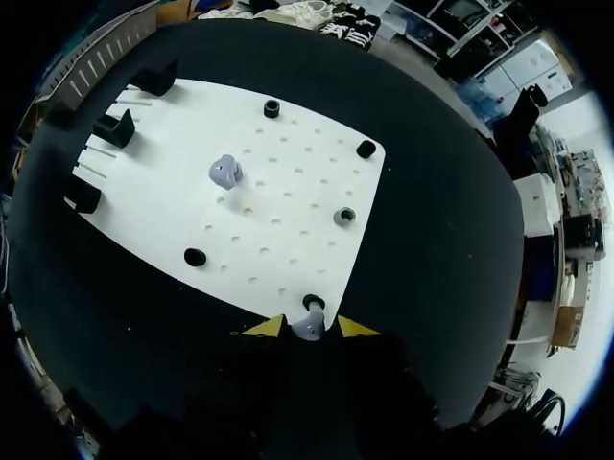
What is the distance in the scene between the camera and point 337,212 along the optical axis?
0.431 ft

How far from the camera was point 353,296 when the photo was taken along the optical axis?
5.68 inches

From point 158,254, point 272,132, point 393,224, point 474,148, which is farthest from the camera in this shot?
point 474,148

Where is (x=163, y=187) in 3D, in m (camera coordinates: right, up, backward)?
(-0.106, 0.038, -0.114)

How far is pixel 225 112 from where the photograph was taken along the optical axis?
5.03 inches

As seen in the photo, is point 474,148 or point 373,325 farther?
point 474,148

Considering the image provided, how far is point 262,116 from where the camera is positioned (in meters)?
0.134

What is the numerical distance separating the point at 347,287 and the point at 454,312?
0.451 feet

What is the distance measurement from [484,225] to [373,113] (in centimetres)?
20.3

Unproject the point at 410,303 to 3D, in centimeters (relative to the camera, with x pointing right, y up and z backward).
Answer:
(8.6, -5.5, -15.5)

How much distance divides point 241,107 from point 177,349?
0.642 ft

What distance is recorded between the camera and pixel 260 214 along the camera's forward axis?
0.128 meters

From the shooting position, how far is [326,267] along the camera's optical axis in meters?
0.134

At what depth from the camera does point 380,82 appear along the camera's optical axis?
0.589ft

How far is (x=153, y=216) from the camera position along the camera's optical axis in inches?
4.36

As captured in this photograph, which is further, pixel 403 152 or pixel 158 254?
pixel 403 152

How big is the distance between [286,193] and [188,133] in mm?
95

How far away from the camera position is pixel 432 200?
0.173 metres

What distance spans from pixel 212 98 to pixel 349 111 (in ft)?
0.414

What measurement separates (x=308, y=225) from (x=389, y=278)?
0.078 m

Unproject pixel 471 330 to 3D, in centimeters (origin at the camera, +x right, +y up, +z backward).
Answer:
(20.2, -11.3, -17.7)

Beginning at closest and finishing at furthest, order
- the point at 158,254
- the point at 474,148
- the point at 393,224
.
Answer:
the point at 158,254, the point at 393,224, the point at 474,148
